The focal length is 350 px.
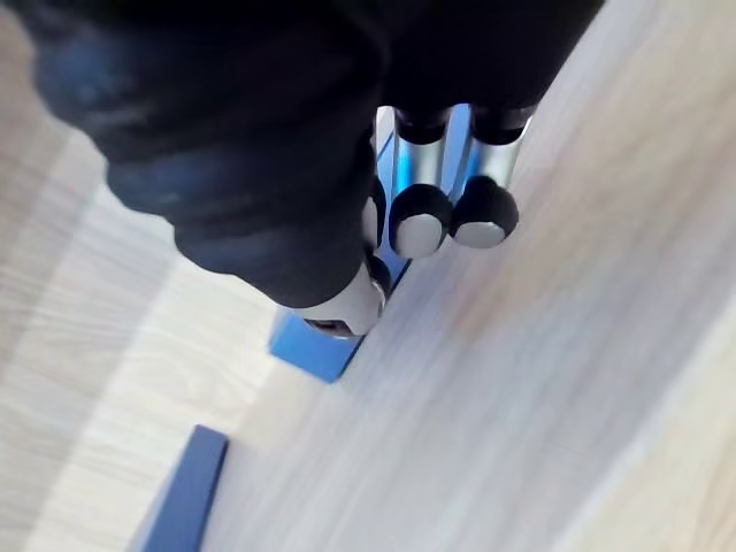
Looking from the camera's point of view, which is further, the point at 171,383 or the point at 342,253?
the point at 171,383

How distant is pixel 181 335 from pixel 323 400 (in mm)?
226

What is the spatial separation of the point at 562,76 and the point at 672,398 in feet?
0.477

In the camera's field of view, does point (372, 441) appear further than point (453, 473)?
Yes

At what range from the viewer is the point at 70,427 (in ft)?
1.159

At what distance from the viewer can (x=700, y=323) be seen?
65 millimetres

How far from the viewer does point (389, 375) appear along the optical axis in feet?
0.517

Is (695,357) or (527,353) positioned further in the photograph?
(527,353)

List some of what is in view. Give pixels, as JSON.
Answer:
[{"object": "blue folder", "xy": [311, 338]}]

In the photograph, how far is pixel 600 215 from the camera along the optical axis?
96mm

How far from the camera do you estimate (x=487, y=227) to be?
4.36 inches

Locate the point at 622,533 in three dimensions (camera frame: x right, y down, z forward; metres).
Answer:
(0.049, 0.045, 0.063)

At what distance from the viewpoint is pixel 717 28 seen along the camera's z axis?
0.087 metres

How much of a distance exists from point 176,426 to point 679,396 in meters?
0.426

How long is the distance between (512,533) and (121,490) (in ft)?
1.464

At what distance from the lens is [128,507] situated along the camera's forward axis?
376 mm

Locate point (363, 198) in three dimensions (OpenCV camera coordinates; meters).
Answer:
(0.001, -0.018, 0.067)

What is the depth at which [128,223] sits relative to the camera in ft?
1.116
